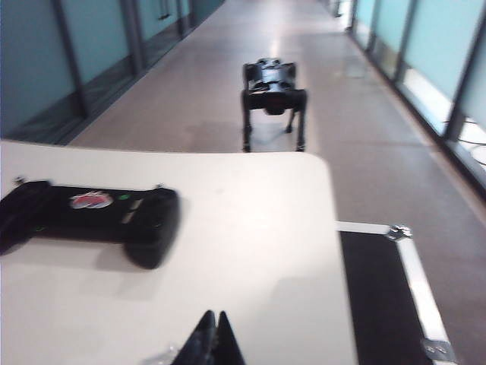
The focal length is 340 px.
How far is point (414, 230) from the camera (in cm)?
144.0
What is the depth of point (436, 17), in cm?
208.8
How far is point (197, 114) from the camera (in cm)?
246.0
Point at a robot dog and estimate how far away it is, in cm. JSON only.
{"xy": [272, 94], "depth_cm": 155.8}
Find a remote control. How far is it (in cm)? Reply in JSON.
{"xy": [99, 214], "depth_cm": 40.6}
